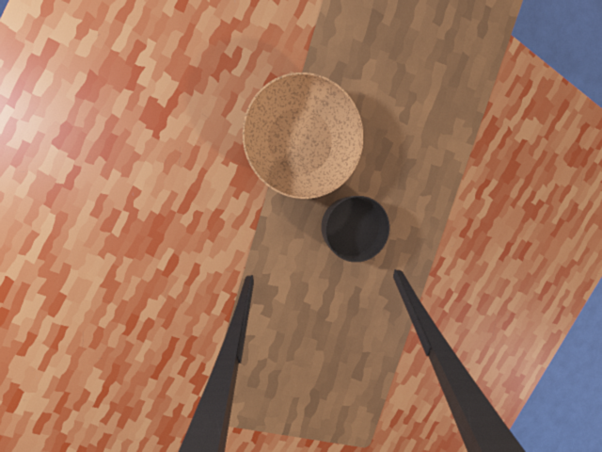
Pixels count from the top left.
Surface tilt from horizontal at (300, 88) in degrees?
44
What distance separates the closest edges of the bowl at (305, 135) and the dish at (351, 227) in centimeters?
1.4
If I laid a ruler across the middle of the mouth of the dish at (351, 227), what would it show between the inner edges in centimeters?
6.9
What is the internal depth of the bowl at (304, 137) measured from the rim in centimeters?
2.8
